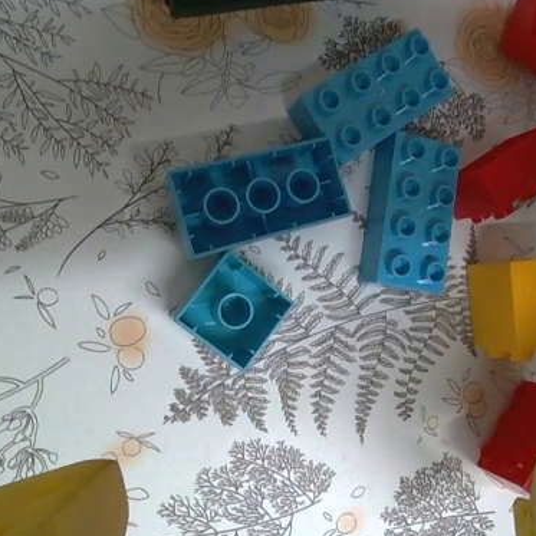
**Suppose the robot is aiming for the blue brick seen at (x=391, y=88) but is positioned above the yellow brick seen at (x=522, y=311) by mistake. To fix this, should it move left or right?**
Left

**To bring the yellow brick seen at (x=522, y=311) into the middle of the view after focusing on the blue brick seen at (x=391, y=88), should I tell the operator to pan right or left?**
Right

